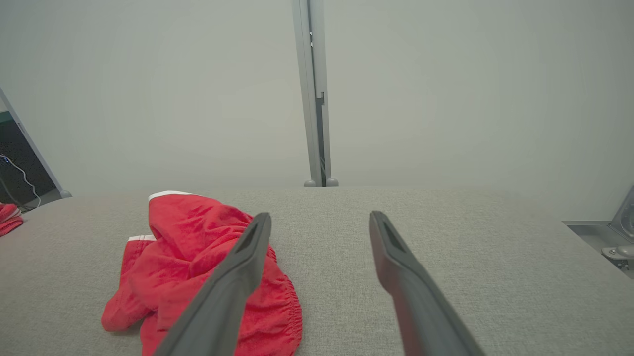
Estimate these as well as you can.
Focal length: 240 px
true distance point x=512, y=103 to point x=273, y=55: 63.6 centimetres
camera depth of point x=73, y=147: 80.7 centimetres
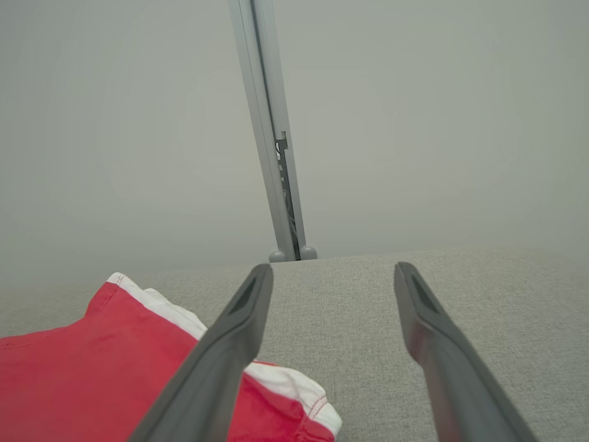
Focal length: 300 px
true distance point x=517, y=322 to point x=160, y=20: 70.1 centimetres
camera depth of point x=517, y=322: 23.8 centimetres
